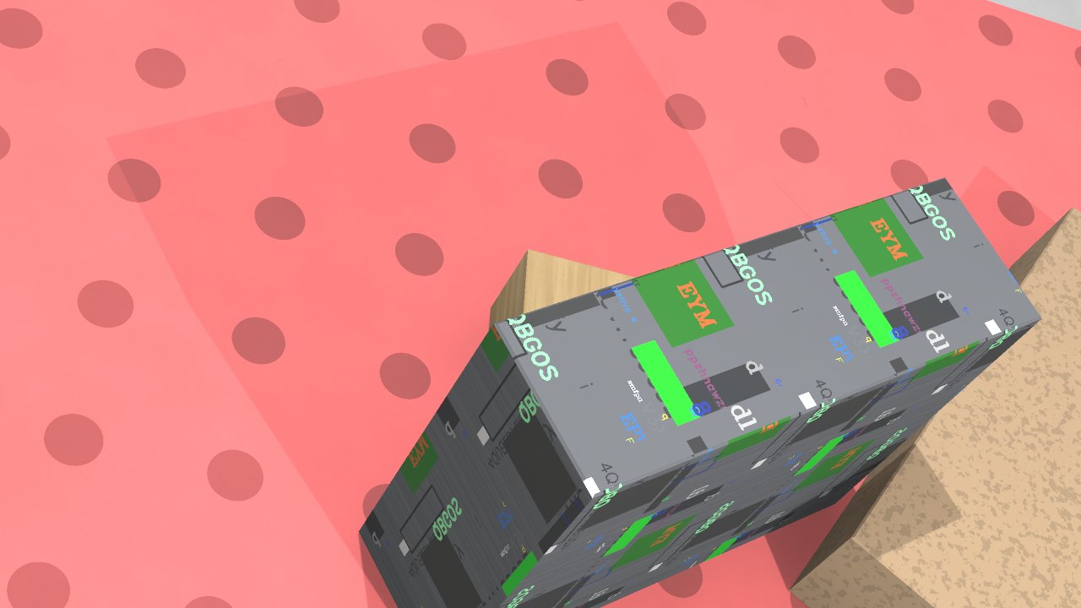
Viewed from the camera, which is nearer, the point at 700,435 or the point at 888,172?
the point at 700,435

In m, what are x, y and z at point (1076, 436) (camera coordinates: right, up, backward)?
(0.210, -0.052, -0.706)

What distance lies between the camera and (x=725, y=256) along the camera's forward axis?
56.1cm

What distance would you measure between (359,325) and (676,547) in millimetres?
148

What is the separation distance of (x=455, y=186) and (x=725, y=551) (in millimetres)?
181

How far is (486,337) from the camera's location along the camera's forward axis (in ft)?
1.713

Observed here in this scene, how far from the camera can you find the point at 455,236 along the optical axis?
71.4 centimetres

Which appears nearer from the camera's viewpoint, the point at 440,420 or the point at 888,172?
the point at 440,420

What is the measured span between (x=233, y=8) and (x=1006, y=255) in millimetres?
360

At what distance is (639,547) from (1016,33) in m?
0.434

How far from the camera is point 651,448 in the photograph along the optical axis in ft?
1.683

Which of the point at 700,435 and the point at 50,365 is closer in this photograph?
the point at 700,435

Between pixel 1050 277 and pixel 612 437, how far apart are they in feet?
1.013

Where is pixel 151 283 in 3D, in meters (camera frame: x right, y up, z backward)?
(-0.141, 0.007, -0.654)

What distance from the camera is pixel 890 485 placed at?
26.01 inches

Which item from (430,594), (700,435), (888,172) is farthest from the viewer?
(888,172)

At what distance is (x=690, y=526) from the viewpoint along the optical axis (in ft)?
1.976

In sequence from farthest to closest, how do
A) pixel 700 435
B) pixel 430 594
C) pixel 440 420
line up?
1. pixel 430 594
2. pixel 440 420
3. pixel 700 435

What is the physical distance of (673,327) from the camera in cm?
53.9

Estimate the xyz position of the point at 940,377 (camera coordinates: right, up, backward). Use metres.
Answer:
(0.132, -0.024, -0.597)

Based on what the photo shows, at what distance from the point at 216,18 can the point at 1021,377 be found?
35.2 cm

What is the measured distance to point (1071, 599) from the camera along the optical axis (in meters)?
0.663

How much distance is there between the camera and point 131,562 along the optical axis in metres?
0.596
